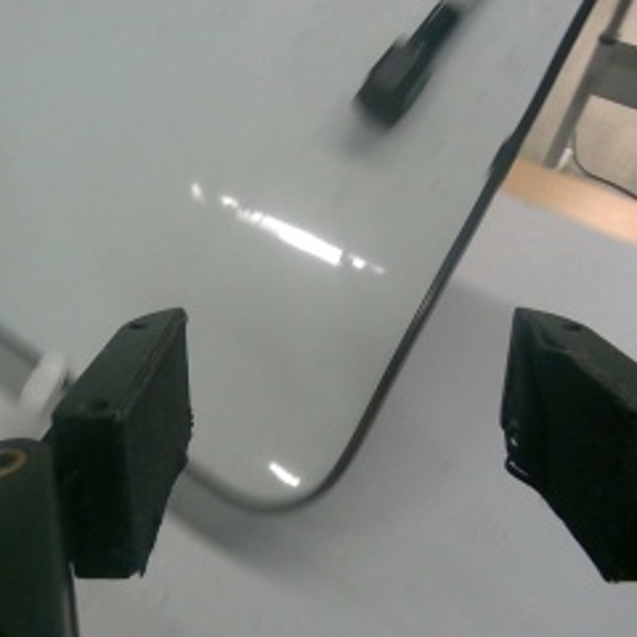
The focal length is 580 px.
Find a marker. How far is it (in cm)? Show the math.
Pixel: (404, 62)
Edges: (394, 43), (428, 68)
Size in the image = sqrt((428 - 394)^2 + (68 - 43)^2) = 42 px
Actual size ≈ 1.5 cm
Depth = focal length * actual size / size in the image = 580 * 1.5 / 42 = 20.7 cm
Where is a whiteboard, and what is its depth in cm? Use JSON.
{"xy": [134, 171], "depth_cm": 23.1}
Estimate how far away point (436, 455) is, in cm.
25.4
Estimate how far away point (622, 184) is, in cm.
172.0
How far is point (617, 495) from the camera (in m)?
0.07
